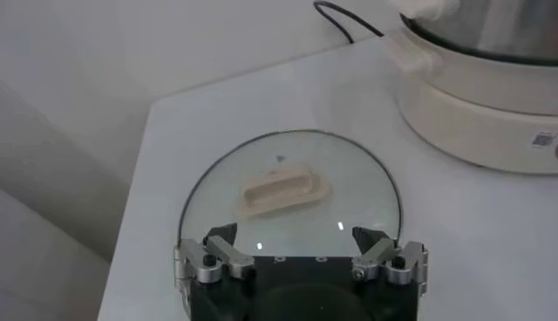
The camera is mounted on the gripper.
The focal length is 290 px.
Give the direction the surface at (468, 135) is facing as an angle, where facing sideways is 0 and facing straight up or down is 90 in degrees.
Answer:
1 degree
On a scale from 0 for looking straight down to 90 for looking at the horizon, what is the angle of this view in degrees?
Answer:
44 degrees
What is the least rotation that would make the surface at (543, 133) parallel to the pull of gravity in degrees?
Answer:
0 degrees
